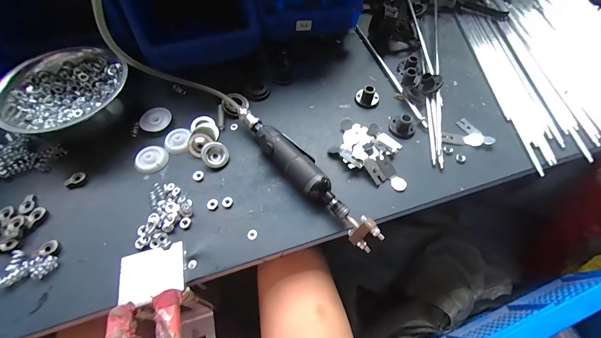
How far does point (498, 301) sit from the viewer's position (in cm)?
57.9

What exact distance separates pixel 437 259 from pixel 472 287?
0.276 feet

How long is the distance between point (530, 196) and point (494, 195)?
0.307 ft

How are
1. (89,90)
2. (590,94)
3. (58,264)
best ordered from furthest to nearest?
(590,94), (89,90), (58,264)

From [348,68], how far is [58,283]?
1.845ft

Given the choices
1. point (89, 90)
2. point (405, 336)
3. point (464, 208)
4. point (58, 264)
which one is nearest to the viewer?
point (58, 264)

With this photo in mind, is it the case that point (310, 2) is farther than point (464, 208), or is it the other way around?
point (464, 208)

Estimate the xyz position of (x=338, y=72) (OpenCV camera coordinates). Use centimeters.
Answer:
(7.5, -19.0, 50.7)

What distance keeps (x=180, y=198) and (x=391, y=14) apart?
49.3 centimetres

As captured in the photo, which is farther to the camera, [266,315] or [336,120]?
[336,120]

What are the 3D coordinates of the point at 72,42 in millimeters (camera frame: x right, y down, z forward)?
(-428, -237, 484)

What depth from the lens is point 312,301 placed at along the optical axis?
1.183 feet

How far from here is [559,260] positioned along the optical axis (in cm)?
63.9

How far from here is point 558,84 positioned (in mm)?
479

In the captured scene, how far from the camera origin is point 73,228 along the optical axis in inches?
14.26

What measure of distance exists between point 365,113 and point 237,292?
0.386 meters

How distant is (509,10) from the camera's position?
1.920 ft

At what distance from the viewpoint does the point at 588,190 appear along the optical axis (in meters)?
0.553

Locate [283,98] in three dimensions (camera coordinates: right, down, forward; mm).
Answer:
(-31, -128, 470)

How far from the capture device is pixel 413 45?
53.0 centimetres

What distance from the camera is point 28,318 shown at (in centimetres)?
30.1

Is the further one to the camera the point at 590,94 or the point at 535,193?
the point at 535,193

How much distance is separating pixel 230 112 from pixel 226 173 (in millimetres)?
111
